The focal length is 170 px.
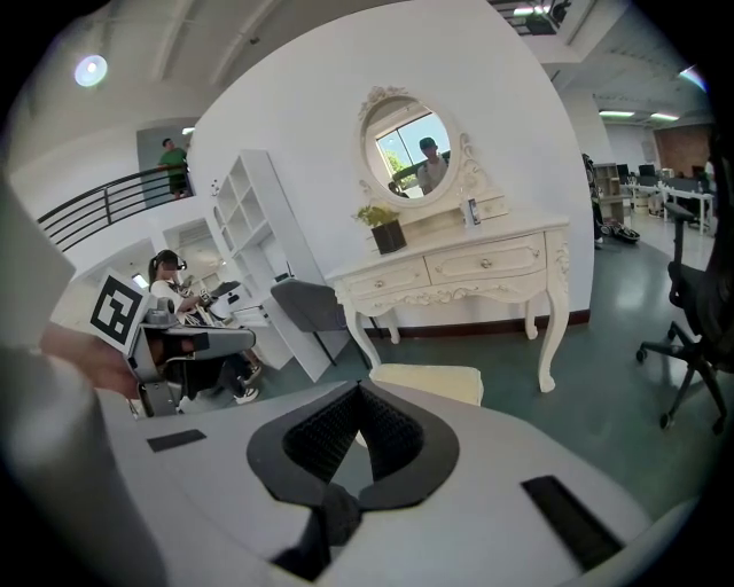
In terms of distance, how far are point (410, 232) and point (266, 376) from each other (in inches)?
74.63

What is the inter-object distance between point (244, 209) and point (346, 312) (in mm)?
1267

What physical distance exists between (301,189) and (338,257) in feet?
1.969

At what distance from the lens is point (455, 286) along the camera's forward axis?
57.9 cm

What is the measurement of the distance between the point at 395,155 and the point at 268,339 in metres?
1.825

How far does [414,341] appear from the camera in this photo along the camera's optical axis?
127.8 cm

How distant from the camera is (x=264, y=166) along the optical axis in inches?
43.53

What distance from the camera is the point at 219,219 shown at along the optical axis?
148.9cm

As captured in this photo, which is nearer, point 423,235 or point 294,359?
point 423,235

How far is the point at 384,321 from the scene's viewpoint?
54.54 inches

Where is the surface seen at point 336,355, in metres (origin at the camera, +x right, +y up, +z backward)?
(-0.243, -0.559, -1.486)

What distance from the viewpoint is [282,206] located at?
1231 millimetres

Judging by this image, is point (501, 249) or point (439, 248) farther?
point (439, 248)

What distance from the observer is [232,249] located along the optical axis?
1611 mm

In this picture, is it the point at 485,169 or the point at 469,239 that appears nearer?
the point at 469,239

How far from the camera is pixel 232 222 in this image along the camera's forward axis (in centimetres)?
144.7

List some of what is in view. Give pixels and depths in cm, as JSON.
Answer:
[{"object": "stool", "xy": [432, 384], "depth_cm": 45.8}]

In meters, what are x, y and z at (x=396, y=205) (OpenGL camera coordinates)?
(0.178, 0.482, -0.893)
